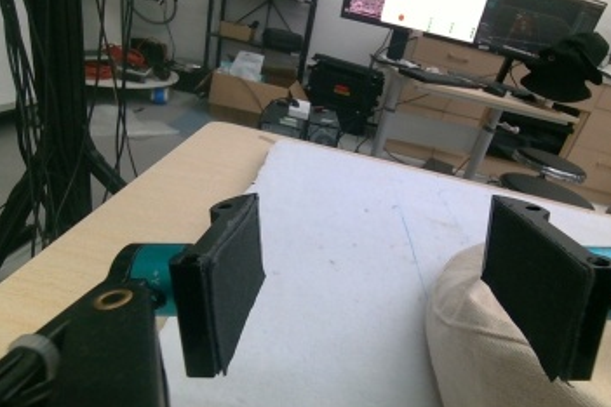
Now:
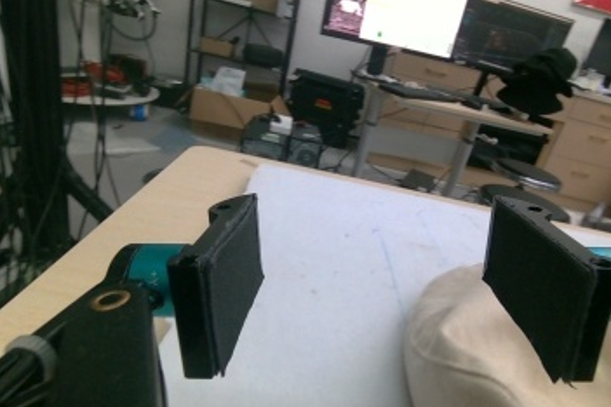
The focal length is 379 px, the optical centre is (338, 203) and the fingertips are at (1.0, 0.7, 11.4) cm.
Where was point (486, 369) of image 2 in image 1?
[519, 334]
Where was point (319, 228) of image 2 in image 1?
[338, 202]
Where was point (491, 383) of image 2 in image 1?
[525, 347]
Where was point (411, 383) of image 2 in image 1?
[433, 355]
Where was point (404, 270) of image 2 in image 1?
[425, 246]
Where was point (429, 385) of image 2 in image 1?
[454, 352]
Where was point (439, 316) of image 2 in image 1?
[466, 285]
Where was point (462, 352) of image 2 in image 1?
[492, 317]
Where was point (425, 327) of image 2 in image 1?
[450, 296]
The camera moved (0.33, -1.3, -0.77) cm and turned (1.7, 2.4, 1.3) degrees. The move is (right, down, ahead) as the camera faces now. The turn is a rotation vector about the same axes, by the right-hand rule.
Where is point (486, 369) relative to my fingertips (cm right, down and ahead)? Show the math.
Match in image 1: (519, 334)
Lens distortion: small
Corrected for the turn = (519, 334) rotated by (-1.7, -2.4, -1.3) degrees = (505, 340)
Disparity in y = 340 - 369 = -29 px
Pixels from centre = 340 - 203 = 137 px
Depth = (focal length · move down - pixels from centre · move ahead) / disparity = (379 · (-1.3) - 137 · (-0.77)) / (-29) = (-492.7 - (-105.49)) / (-29) = -387.21 / (-29) = 13.4 cm
Right of the camera = (x - centre x) · depth / focal length = (486 - 338) · 13.4 / 379 = 5.2 cm
Down from the camera = (y - centre y) · depth / focal length = (369 - 203) · 13.4 / 379 = 5.9 cm
From the fingertips = (right, down, depth) - fingertips = (5.2, 5.9, 13.4) - (1.0, 0.7, 11.4) = (4.2, 5.2, 2.0) cm
Between the fingers? no
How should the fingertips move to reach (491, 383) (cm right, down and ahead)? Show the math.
Match in image 1: (525, 347)
Lens distortion: small
Corrected for the turn = (525, 347) rotated by (-1.7, -2.4, -1.3) degrees = (511, 353)
Disparity in y = 353 - 383 = -30 px
Pixels from centre = 353 - 203 = 150 px
Depth = (focal length · move down - pixels from centre · move ahead) / disparity = (379 · (-1.3) - 150 · (-0.77)) / (-30) = (-492.7 - (-115.5)) / (-30) = -377.2 / (-30) = 12.6 cm
Right of the camera = (x - centre x) · depth / focal length = (491 - 338) · 12.6 / 379 = 5.1 cm
Down from the camera = (y - centre y) · depth / focal length = (383 - 203) · 12.6 / 379 = 6.0 cm
From the fingertips = (right, down, depth) - fingertips = (5.1, 6.0, 12.6) - (1.0, 0.7, 11.4) = (4.1, 5.3, 1.2) cm
Between the fingers? no
